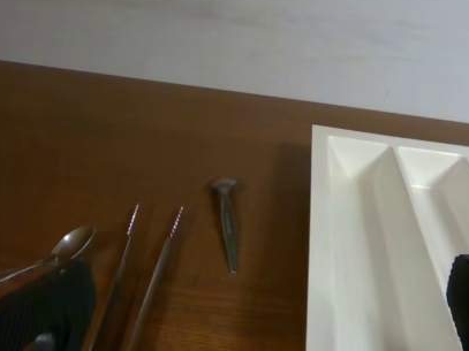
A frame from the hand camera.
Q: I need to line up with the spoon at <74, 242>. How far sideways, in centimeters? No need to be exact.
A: Maybe 17 centimeters to the left.
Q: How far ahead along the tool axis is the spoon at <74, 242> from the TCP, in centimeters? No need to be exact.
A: Around 17 centimeters to go.
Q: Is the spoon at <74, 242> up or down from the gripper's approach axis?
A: The gripper should go down.
